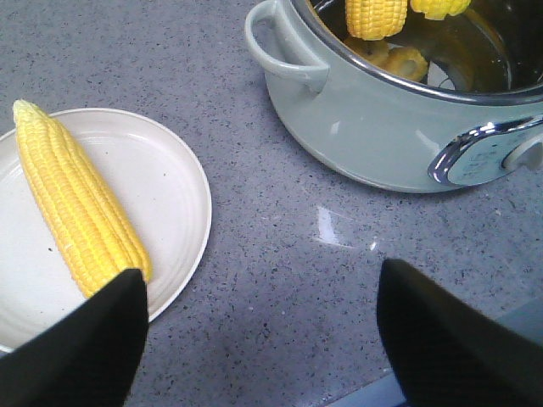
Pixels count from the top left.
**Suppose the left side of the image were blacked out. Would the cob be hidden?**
Yes.

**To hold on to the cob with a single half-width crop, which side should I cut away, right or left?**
Right.

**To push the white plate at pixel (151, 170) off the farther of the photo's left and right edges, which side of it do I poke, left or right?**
Left.

